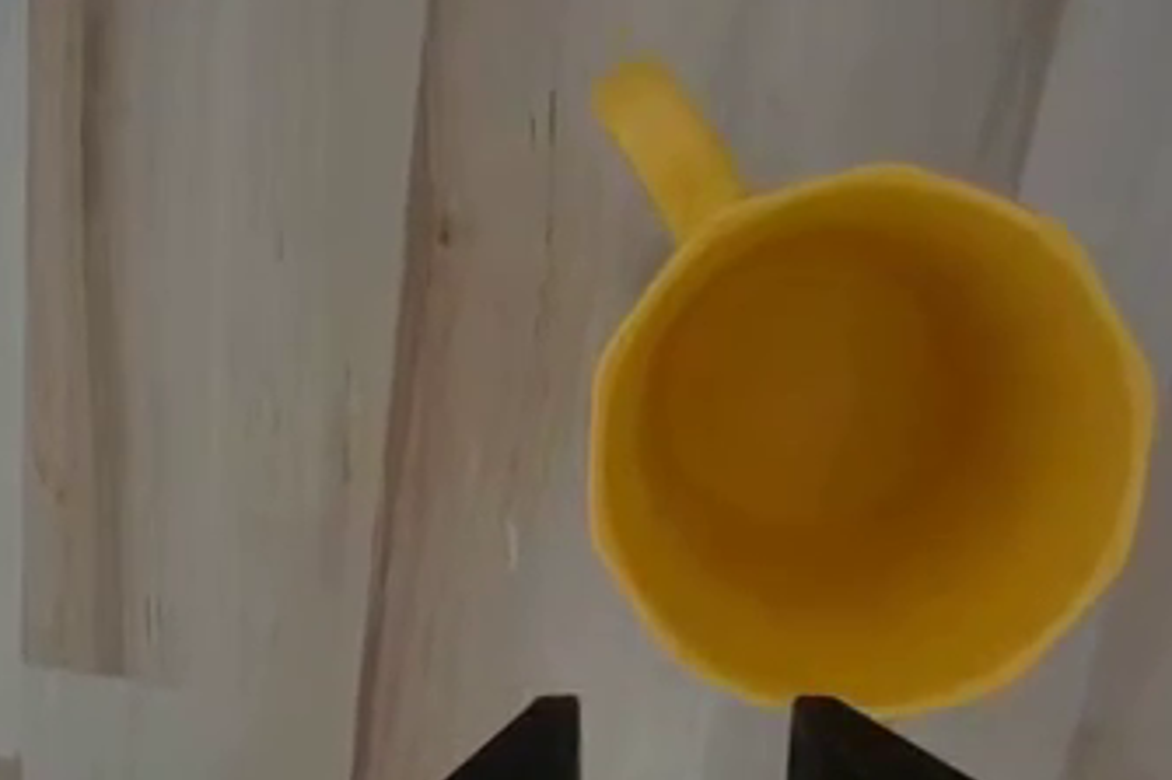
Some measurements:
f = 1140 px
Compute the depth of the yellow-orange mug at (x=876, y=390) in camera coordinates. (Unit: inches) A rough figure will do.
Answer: about 10 in
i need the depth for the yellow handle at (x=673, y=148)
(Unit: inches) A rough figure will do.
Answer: about 7 in
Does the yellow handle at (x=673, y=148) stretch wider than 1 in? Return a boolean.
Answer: false
